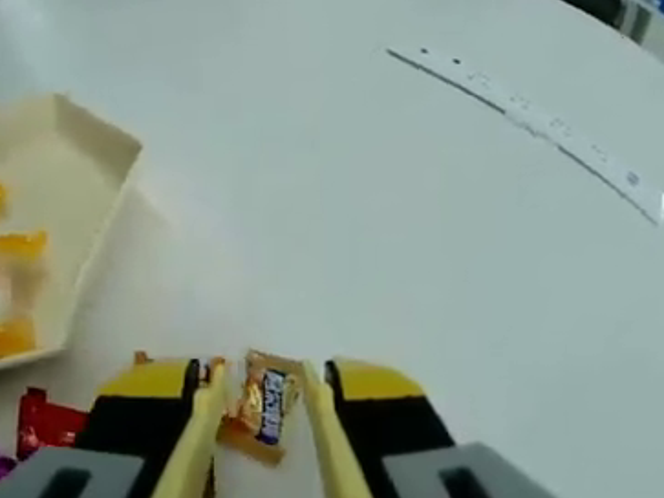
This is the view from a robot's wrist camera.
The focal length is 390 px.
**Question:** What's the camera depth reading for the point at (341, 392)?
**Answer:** 8.9 cm.

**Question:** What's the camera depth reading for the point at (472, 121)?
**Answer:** 27.2 cm.

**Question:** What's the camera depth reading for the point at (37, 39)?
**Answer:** 33.3 cm.

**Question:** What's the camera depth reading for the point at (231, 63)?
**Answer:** 29.6 cm.

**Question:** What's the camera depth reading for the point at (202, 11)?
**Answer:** 36.8 cm.

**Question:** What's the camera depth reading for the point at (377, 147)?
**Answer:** 24.4 cm.

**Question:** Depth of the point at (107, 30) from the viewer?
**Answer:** 33.8 cm.

